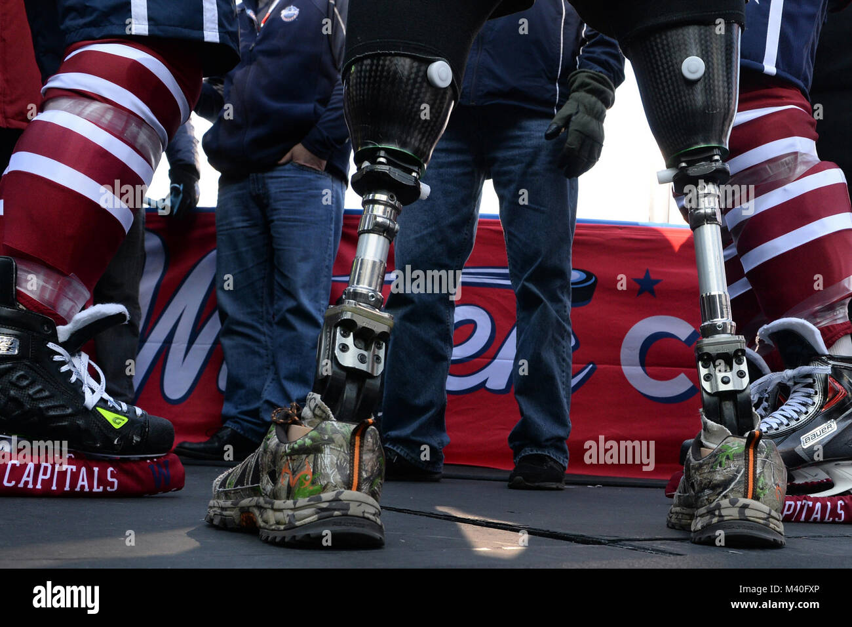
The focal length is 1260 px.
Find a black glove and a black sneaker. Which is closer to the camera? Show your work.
Black glove: at (582, 121), depth ≈ 219.5 cm
Black sneaker: at (218, 447), depth ≈ 254.0 cm
Depths: 219.5 < 254.0
Closer to the camera: black glove
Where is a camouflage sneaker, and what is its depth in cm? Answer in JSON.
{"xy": [307, 483], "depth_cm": 143.3}
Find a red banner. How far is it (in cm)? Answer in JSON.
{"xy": [480, 399], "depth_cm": 286.7}
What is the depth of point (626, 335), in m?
2.883
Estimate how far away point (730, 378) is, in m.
1.541
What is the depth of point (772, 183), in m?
2.030
